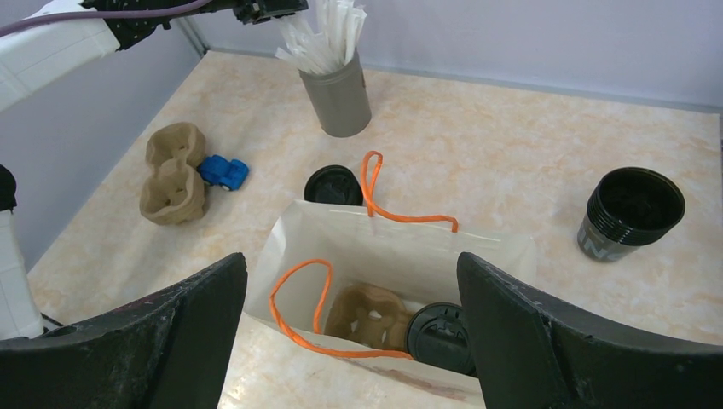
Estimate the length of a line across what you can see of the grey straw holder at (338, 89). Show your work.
Real span ≈ 10.0 cm
Edges: (314, 108), (365, 89)
Span in pixels = √((365 − 314)² + (108 − 89)²) = 54 px
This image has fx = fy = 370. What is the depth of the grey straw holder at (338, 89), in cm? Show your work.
Distance = focal length × real span / span in pixels = 370 × 10.0 / 54 = 68.5 cm
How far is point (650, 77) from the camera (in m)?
0.635
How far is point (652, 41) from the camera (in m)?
0.587
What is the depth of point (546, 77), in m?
0.711
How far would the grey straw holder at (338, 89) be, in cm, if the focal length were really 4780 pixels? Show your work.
Distance = focal length × real span / span in pixels = 4780 × 10.0 / 54 = 885.2 cm
